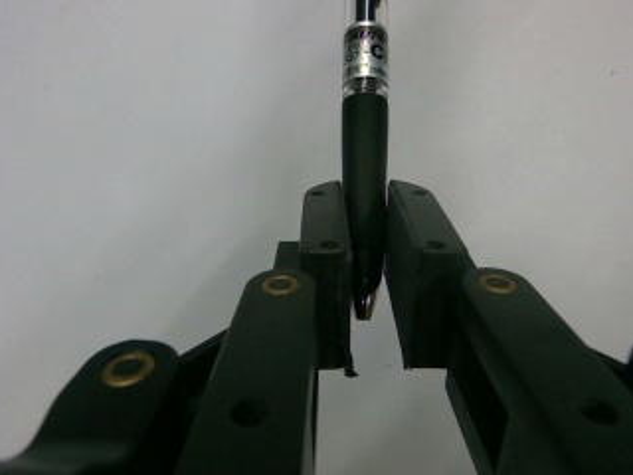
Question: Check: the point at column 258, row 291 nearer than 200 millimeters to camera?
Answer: Yes.

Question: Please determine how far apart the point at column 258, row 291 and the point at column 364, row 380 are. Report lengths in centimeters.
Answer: About 8.7 centimeters, straight-line.

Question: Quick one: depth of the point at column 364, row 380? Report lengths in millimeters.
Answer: The point at column 364, row 380 sits about 148 millimeters away.

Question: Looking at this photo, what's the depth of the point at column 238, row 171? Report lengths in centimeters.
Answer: Somewhere near 16.6 centimeters.

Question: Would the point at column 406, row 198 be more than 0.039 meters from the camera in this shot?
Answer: Yes.

